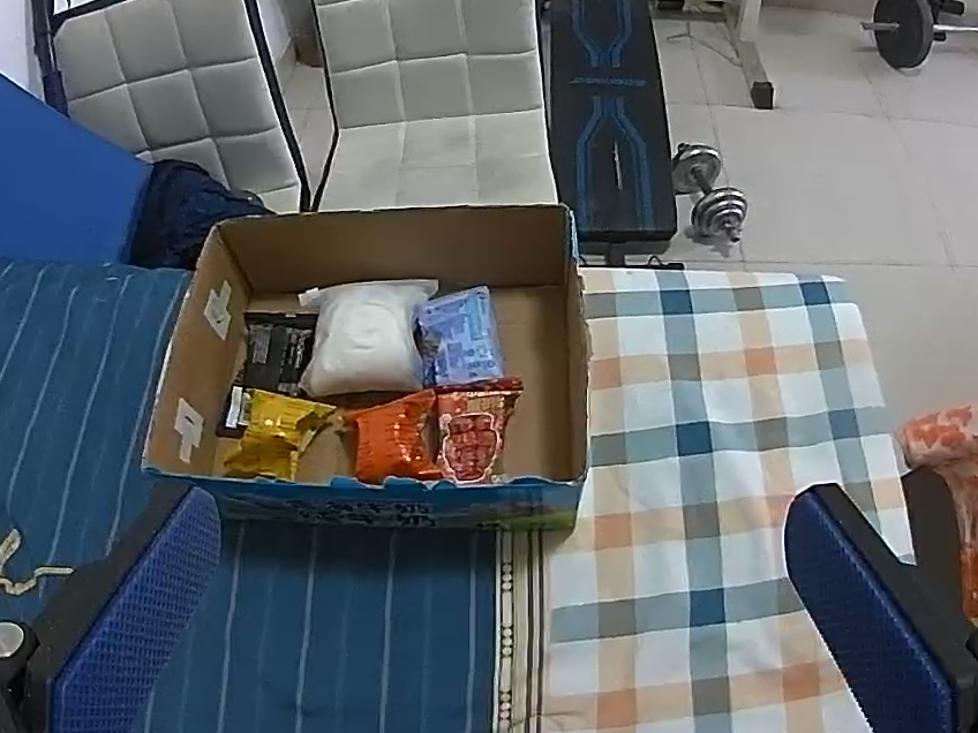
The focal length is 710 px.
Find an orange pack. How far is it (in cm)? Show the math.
Pixel: (393, 437)
Endpoints: (353, 442), (430, 434)
Span in the image = sqrt((430 - 353)^2 + (442 - 434)^2) = 77 px
Real span: about 6.3 cm
Depth = focal length * real span / span in the image = 710 * 6.3 / 77 = 58.1 cm
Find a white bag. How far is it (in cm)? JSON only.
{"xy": [365, 339], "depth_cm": 60.0}
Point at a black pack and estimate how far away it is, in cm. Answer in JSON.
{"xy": [272, 354], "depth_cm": 62.9}
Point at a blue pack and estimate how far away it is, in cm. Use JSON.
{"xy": [463, 339], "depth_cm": 60.5}
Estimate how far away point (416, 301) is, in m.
0.641
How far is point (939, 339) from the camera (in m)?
1.425
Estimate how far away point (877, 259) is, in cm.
157.2
